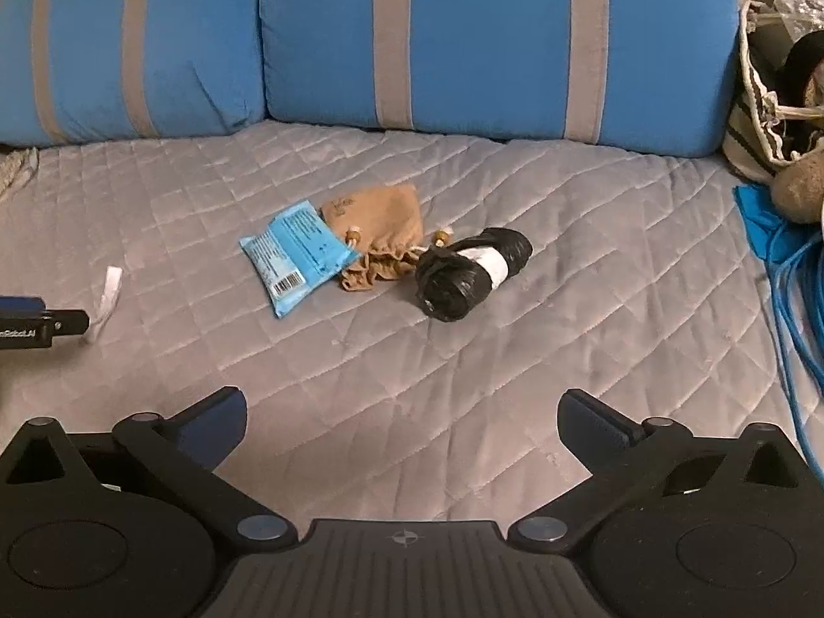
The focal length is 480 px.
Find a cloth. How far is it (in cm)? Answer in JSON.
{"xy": [377, 221], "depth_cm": 43.8}
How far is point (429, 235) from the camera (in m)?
0.431
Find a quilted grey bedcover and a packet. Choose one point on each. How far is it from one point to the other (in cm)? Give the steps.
Quilted grey bedcover: pixel (384, 411), depth ≈ 30.1 cm
Packet: pixel (296, 256), depth ≈ 39.7 cm
Gap in the image plane ≈ 13.1 cm
Depth gap = 39.7 - 30.1 = 9.6 cm
Distance = √(gap in the image plane² + depth gap²) = √(13.1² + 9.6²) = 16.2 cm
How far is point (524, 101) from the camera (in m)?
0.500
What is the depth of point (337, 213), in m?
0.446
